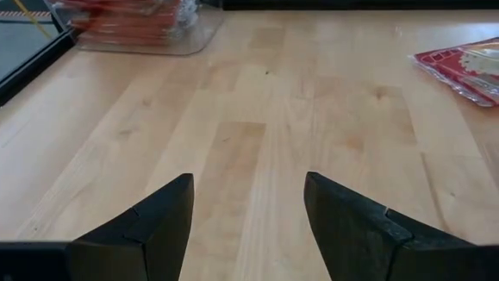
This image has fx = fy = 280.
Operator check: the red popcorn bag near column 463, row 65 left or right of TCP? From what I can see, right.
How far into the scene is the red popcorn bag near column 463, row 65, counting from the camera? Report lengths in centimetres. Depth: 29.9 centimeters.
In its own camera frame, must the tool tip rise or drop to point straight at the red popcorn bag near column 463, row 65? Up in the wrist-cam view.
